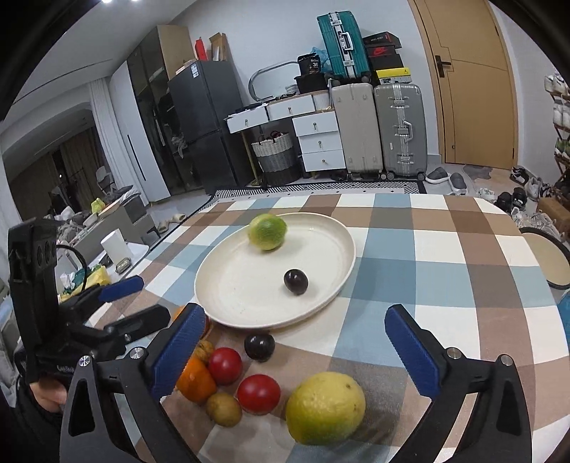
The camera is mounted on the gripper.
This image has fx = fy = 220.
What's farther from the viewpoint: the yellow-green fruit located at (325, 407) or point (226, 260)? Point (226, 260), it's more distant.
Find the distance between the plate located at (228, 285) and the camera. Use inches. 10.4 in or so.
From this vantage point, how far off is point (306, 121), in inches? The camera is 58.1 in from point (306, 121).
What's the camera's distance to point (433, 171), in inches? Estimated at 52.6 in.
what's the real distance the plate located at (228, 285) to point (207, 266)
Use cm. Looks like 4.3 cm.
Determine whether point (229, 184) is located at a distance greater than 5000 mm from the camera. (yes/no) no
